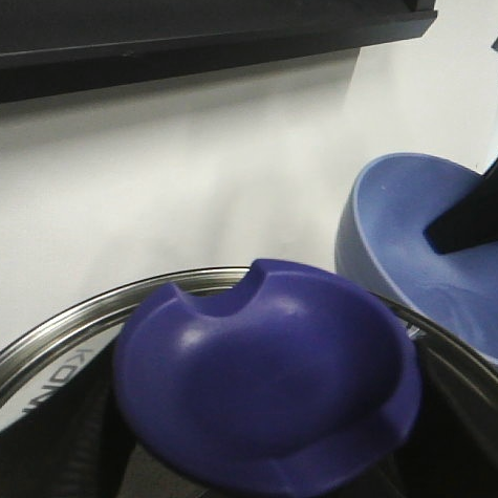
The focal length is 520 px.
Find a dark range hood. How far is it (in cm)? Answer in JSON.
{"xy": [4, 47], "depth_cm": 23.1}
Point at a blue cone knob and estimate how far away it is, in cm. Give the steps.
Position in the image: (271, 387)
Edge pixels: (115, 368), (419, 387)
Apparent size = √((419 - 115)² + (387 - 368)²) = 305 px
True size ≈ 5.9 cm
Depth = focal length × true size / apparent size = 520 × 5.9 / 305 = 10.1 cm
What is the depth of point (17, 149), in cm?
31.3
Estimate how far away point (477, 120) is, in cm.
78.0
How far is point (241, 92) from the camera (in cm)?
42.8
